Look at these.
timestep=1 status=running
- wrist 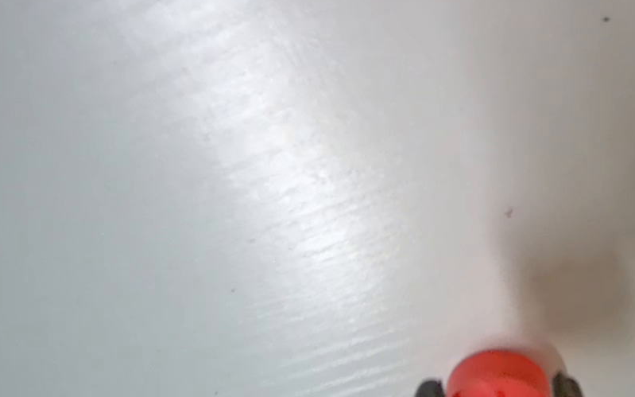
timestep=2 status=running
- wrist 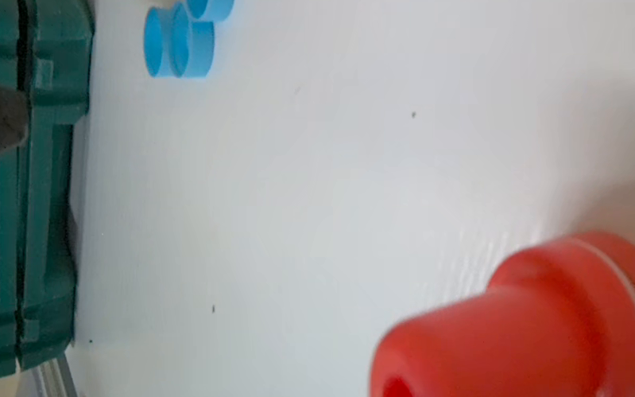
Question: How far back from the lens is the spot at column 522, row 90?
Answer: 8.5 centimetres

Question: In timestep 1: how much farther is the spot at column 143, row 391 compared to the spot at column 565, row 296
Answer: 3.5 centimetres

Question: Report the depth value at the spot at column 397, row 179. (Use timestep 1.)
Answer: 10.9 centimetres

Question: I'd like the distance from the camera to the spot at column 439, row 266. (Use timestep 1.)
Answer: 11.8 centimetres

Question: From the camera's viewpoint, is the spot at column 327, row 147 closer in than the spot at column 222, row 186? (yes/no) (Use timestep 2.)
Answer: Yes

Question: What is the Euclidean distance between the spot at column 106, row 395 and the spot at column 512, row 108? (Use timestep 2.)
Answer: 33.5 centimetres

